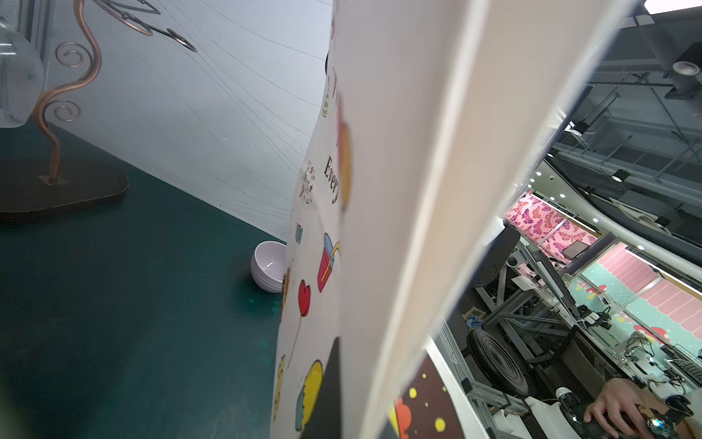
The depth gap between the surface at 507,202 and the farther surface at 200,38 is 0.475 metres.
In camera coordinates, the surface at 183,349 has a depth of 0.364 metres.
The surface at 305,26 has a depth from the camera of 0.542 metres.
Between the surface at 142,374 and the surface at 299,112, the lens is nearest to the surface at 142,374.
